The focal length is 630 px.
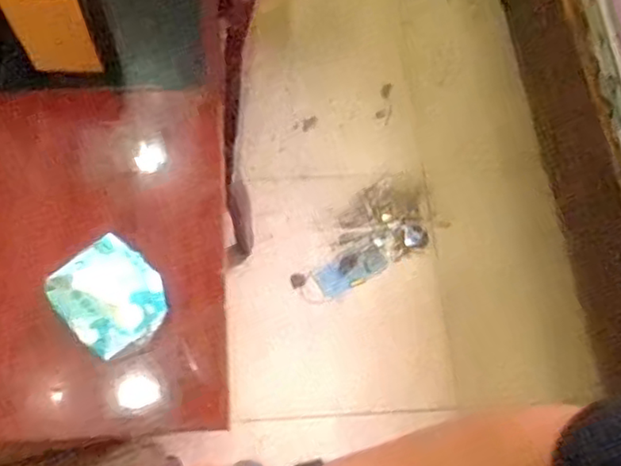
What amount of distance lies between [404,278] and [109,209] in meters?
0.874

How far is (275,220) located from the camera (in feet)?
5.104

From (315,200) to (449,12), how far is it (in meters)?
0.647

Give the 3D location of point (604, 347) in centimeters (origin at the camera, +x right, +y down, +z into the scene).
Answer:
(54.4, 21.1, 119.1)

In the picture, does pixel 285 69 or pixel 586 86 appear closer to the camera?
pixel 586 86

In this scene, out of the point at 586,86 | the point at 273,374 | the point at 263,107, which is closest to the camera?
the point at 586,86

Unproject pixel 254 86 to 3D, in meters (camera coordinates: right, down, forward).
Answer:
(-0.143, -0.371, 1.601)

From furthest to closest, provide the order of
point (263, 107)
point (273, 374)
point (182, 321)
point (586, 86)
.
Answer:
point (263, 107) > point (273, 374) > point (586, 86) > point (182, 321)

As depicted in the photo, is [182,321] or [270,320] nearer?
[182,321]

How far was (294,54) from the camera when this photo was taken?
1.650m

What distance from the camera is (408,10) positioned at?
68.28 inches

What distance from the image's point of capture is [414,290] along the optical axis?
1500mm

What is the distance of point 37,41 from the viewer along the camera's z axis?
0.755 meters

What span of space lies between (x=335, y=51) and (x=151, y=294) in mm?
1150

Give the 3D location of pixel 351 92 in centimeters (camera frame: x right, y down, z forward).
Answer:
(10.8, -36.8, 167.1)

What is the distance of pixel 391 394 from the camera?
1468 mm

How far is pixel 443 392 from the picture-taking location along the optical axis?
1.467 m

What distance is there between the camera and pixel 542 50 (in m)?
1.492

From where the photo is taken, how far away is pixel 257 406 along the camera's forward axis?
142.0 centimetres

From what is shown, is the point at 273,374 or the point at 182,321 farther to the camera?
the point at 273,374

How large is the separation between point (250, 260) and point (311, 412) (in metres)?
0.372

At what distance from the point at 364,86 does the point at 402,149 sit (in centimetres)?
21.3

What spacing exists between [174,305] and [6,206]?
0.796ft
